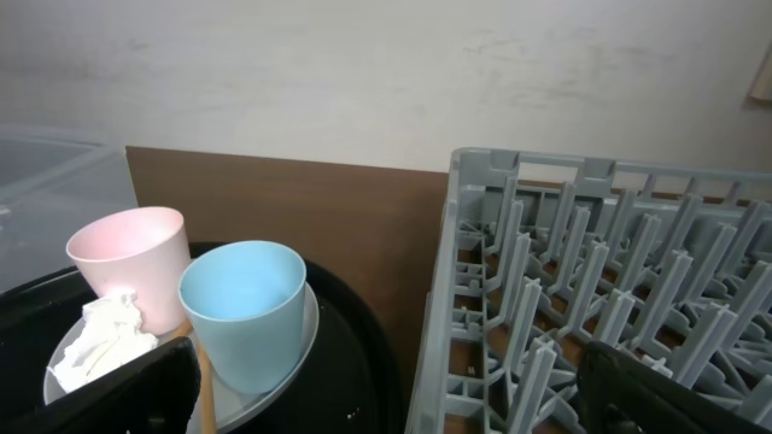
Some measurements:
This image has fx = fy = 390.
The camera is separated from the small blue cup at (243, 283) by 27.8 centimetres.
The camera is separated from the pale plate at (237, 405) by 25.7 centimetres.
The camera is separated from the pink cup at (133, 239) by 31.5 centimetres.
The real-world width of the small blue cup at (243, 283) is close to 6.6 centimetres.
